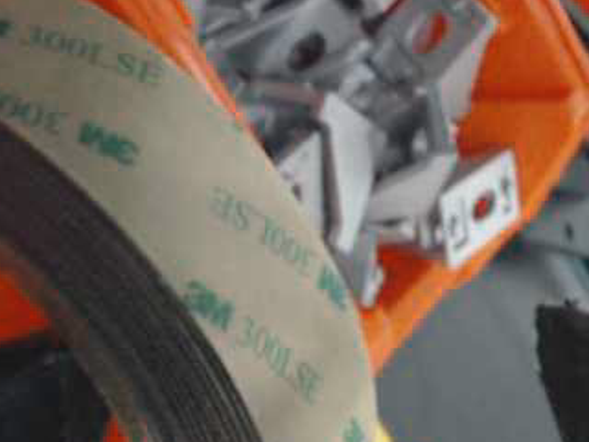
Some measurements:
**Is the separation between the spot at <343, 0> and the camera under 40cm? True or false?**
True

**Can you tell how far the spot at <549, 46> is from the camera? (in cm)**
27.3cm

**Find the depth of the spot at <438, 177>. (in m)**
0.259m

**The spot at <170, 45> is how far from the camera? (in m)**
0.200m

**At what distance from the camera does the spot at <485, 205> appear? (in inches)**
11.5in

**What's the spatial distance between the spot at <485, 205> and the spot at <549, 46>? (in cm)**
4.3cm

